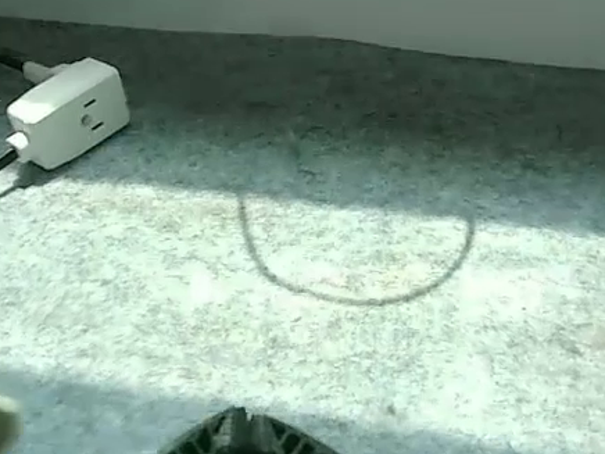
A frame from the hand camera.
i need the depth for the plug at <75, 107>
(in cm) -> 26.8 cm
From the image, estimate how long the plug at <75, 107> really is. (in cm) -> 5.4 cm
